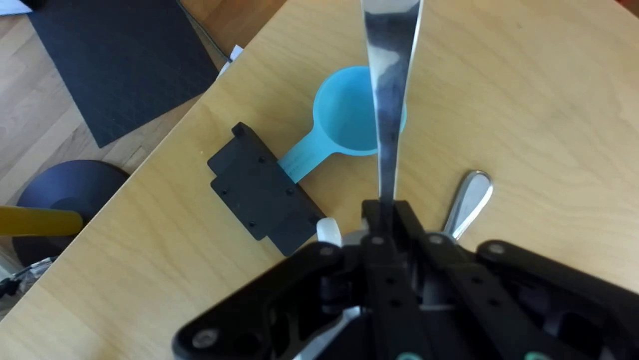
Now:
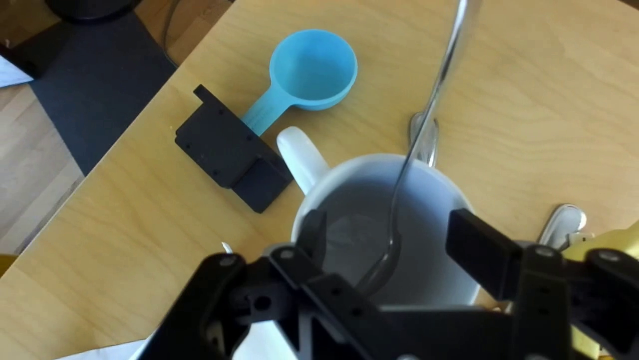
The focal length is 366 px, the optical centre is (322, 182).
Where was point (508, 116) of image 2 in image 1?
[551, 177]
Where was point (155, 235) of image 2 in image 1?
[181, 266]
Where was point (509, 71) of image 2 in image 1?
[560, 126]
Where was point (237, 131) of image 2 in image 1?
[277, 183]
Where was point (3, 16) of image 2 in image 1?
out of view
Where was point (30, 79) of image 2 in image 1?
[28, 10]
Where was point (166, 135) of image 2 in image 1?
[197, 160]
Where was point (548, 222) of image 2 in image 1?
hidden
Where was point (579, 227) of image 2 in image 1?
hidden
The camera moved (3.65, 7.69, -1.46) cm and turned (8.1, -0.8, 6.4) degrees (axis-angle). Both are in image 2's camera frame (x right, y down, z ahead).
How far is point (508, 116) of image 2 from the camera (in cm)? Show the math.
In image 1: (551, 177)
Lens distortion: small
With the camera's turn undone = (551, 177) rotated by (-8.1, 0.8, -6.4) degrees = (560, 203)
Shift in y = 203 - 116 = 87 px
Pixels from centre = 203 - 182 = 21 px
Depth = (focal length × move down - pixels from centre × move ahead) / shift = (366 × 7.69 - 21 × (-1.46)) / 87 = (2814.54 - (-30.66)) / 87 = 2845.2 / 87 = 32.7 cm
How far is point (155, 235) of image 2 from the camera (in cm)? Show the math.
In image 1: (181, 266)
Lens distortion: small
With the camera's turn undone = (181, 266) rotated by (-8.1, 0.8, -6.4) degrees = (194, 338)
Shift in y = 338 - 235 = 103 px
Pixels from centre = 338 - 182 = 156 px
Depth = (focal length × move down - pixels from centre × move ahead) / shift = (366 × 7.69 - 156 × (-1.46)) / 103 = (2814.54 - (-227.76)) / 103 = 3042.3 / 103 = 29.5 cm
